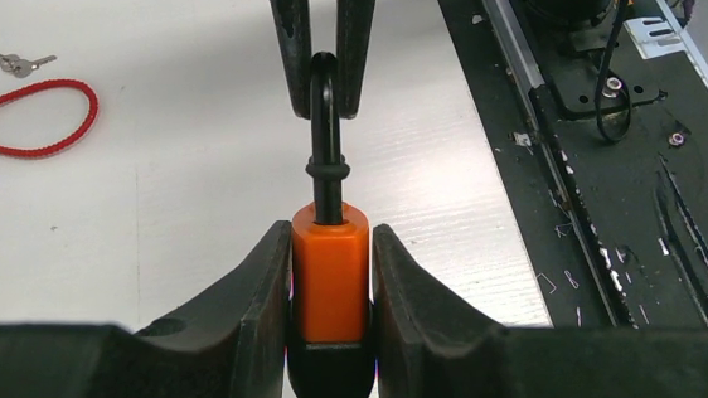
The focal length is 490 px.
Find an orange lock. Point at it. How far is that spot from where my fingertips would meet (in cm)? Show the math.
Where the fingertips would meet: pixel (331, 233), depth ≈ 14.9 cm
Orange lock: pixel (331, 253), depth ≈ 11.2 cm
Forward = object depth - fingertip depth = 11.2 - 14.9 = -3.7 cm
Right of the fingertips ≈ 0.1 cm
Down from the fingertips ≈ 0.0 cm
Straight-line distance = sqrt(forward^2 + right^2 + down^2) = sqrt((-3.7)^2 + 0.1^2 + 0.0^2) = 3.7 cm
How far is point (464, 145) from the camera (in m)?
0.33
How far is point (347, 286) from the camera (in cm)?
11.3
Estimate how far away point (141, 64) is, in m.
0.37
